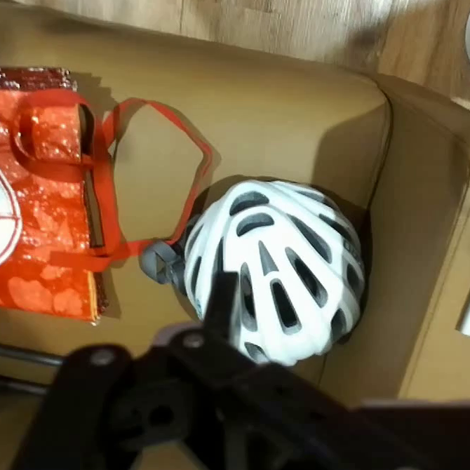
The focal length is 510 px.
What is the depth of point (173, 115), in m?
0.588
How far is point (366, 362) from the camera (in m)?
0.585
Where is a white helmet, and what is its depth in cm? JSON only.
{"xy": [273, 233], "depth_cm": 52.7}
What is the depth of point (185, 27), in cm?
100.7
